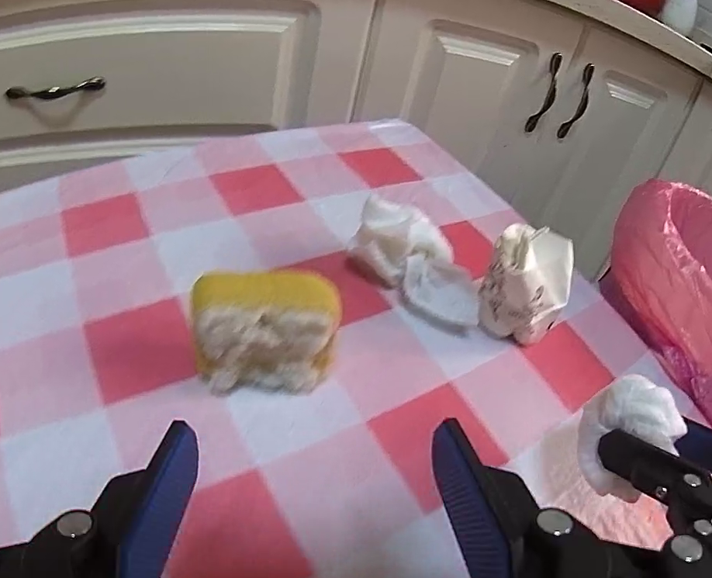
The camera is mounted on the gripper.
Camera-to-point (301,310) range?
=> 0.199 meters
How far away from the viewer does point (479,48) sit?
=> 0.545 meters
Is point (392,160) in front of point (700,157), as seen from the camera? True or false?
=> true
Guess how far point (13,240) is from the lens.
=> 0.262 meters
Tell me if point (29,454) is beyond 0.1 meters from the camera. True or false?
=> true
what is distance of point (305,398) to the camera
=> 0.232 meters
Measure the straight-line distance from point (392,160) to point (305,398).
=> 0.255 meters
